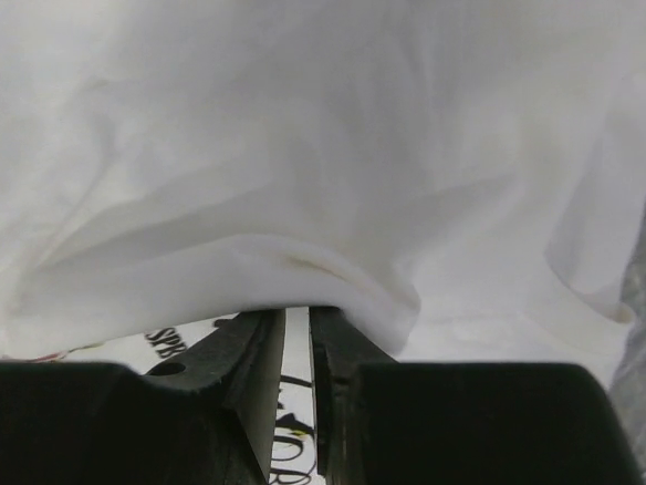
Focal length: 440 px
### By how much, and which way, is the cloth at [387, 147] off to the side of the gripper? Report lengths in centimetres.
3.0 centimetres right

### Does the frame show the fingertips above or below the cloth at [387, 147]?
below

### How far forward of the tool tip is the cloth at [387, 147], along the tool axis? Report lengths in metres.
0.034 metres

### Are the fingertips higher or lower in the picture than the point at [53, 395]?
higher

